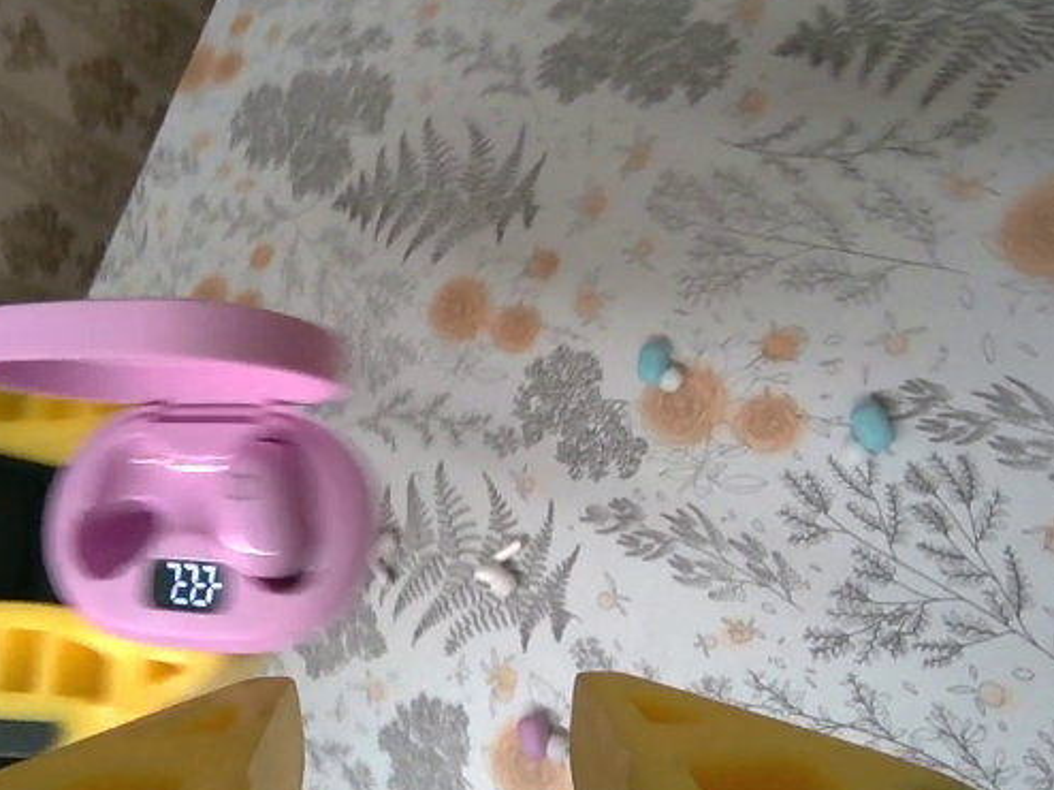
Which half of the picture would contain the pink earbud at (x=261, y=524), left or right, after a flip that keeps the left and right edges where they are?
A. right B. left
B. left

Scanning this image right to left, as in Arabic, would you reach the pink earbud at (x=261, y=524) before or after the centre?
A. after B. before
A. after

